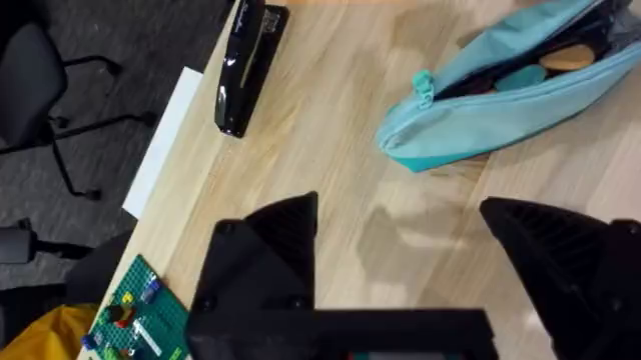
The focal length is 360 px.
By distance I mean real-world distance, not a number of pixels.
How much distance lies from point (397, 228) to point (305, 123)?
17.3 centimetres

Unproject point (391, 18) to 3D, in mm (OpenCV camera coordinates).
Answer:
(87, -197, 433)

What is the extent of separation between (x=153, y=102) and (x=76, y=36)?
2.861ft

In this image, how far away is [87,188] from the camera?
6.358 ft

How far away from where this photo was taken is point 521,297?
339 mm

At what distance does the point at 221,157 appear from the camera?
1.676ft

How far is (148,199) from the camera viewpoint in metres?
0.559

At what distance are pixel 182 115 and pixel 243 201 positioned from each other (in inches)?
20.40

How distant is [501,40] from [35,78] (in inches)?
71.66

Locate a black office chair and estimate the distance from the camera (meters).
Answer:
[36, 85], 1.506 meters

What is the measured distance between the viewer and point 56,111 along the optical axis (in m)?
2.162

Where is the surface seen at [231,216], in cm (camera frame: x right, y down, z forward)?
(-11.5, 4.3, 48.9)

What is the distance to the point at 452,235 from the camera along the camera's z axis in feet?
1.219

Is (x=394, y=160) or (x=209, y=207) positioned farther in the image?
(x=209, y=207)

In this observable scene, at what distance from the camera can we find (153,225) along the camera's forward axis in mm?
547

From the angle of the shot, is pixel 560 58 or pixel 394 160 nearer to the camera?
pixel 560 58

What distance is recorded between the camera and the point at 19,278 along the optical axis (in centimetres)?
210.5

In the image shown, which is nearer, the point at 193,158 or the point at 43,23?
the point at 193,158
